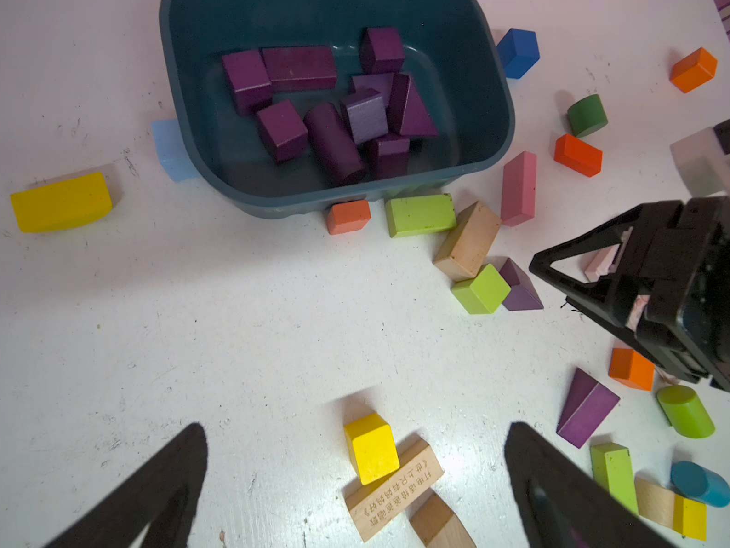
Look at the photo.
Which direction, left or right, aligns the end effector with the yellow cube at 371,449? That's right.
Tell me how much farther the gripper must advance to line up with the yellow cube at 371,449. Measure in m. 0.074 meters more.
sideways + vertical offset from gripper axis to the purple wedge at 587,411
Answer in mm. You'd move 210 millimeters right and 146 millimeters down.
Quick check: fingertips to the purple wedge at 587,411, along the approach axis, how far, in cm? Around 13.1 centimeters to go.
